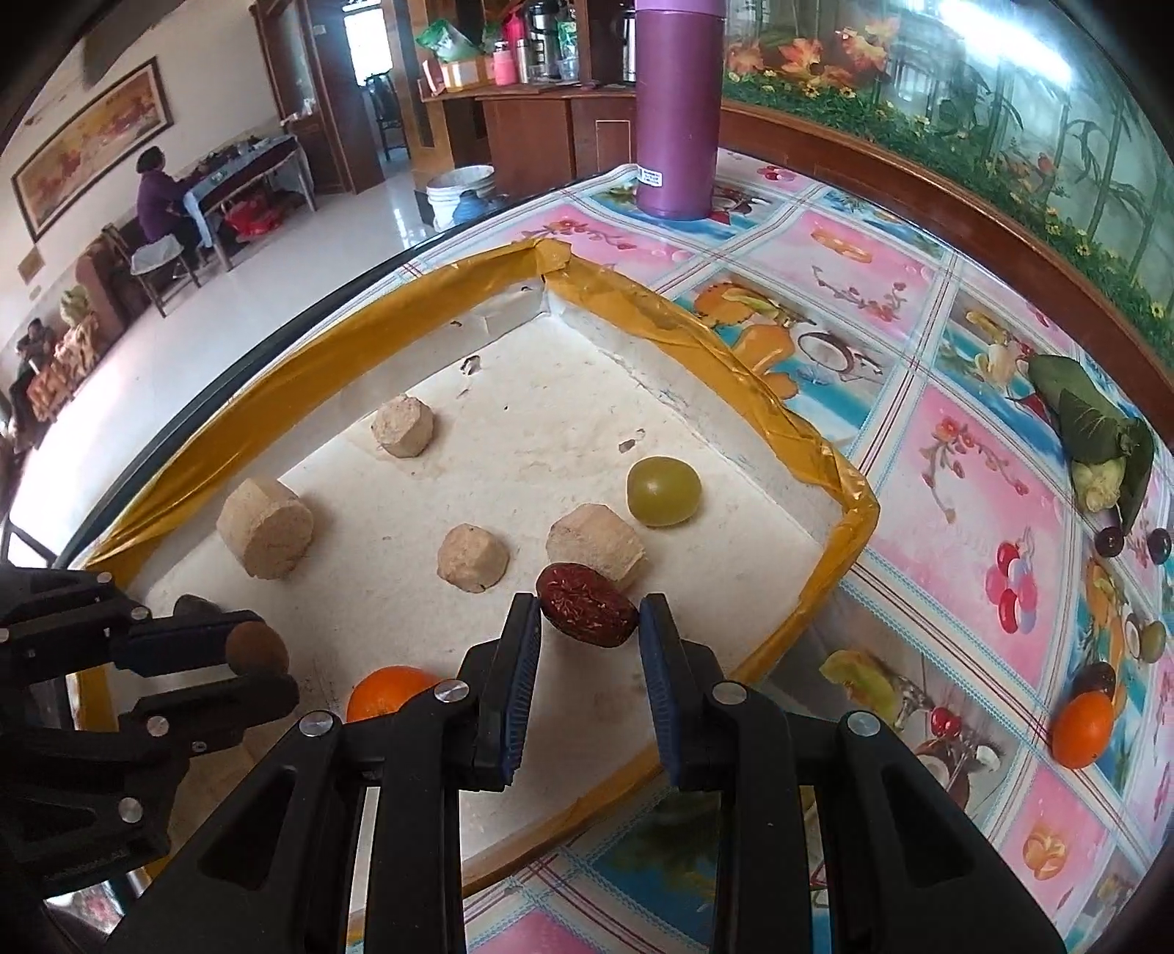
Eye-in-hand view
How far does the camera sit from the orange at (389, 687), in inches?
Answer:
It's 4.2 inches away.
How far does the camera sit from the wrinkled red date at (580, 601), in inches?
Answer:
It's 4.7 inches away.
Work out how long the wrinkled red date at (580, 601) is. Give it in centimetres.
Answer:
Around 3.0 centimetres, longest side.
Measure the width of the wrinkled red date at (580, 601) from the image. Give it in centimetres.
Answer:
1.9 centimetres or so.
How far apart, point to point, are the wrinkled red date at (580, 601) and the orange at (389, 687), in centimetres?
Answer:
About 5.9 centimetres apart.
